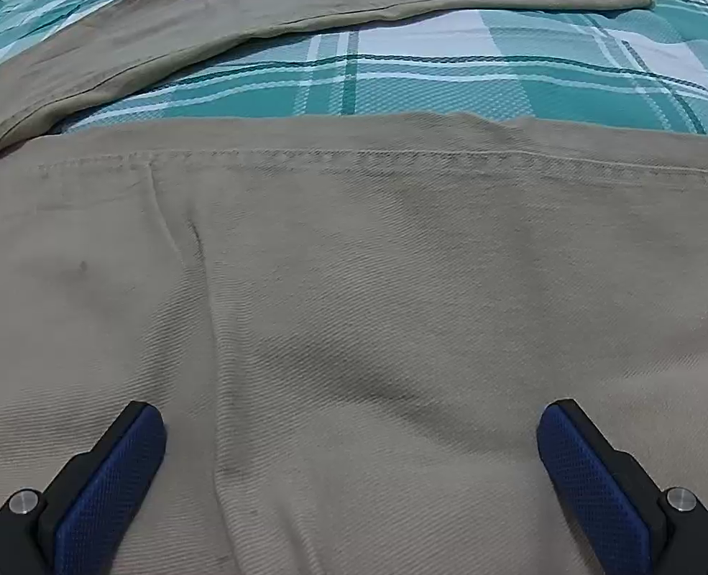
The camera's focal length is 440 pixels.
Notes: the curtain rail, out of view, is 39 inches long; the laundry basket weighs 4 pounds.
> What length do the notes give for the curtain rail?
39 inches
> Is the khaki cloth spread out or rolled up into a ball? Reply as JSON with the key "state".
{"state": "spread out"}
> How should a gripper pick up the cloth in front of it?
Pinch an edge and lift gently.
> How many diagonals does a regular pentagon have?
Five
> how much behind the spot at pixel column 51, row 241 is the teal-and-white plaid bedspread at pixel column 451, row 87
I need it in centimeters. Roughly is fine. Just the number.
4
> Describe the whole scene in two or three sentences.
A large piece of khaki cloth with stitched seams, probably a garment, is spread over a checked fabric in teal and white. Two gripper fingers with blue pads and black frames reach in from the lower corners.
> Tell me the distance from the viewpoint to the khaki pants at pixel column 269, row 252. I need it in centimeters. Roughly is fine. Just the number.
14
